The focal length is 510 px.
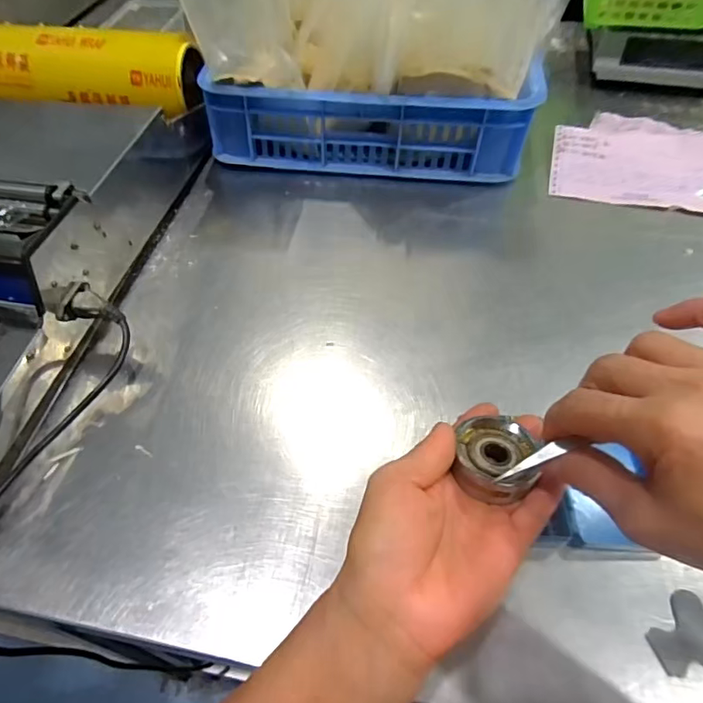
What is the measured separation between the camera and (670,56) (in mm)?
783

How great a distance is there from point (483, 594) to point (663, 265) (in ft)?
1.606

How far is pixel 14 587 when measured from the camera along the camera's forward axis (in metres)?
0.354

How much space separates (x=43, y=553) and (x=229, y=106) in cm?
52.9

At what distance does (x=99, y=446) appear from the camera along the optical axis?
0.428 meters

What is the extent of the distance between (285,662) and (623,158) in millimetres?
703

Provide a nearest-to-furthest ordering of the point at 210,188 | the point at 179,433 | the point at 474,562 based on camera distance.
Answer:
the point at 474,562 → the point at 179,433 → the point at 210,188

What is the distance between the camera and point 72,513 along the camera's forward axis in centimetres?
38.8

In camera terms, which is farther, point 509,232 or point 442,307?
point 509,232

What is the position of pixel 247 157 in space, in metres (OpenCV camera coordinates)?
(-0.141, -0.254, 0.678)

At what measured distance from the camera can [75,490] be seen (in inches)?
15.75

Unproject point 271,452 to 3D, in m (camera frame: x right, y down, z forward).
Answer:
(-0.070, 0.087, 0.427)

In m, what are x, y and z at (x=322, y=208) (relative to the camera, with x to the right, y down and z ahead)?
(-0.039, -0.174, 0.637)

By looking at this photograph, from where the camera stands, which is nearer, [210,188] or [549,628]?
[549,628]

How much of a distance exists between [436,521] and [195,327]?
351 mm

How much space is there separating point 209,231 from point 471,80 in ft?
1.108

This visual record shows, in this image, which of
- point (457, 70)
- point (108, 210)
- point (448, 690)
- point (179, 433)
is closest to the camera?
point (448, 690)

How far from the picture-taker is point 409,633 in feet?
0.732

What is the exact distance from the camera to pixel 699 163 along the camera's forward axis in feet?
2.213

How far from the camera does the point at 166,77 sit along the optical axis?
2.035ft

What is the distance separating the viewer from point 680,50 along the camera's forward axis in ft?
2.550

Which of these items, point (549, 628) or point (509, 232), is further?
point (509, 232)

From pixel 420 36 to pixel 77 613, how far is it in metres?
0.627
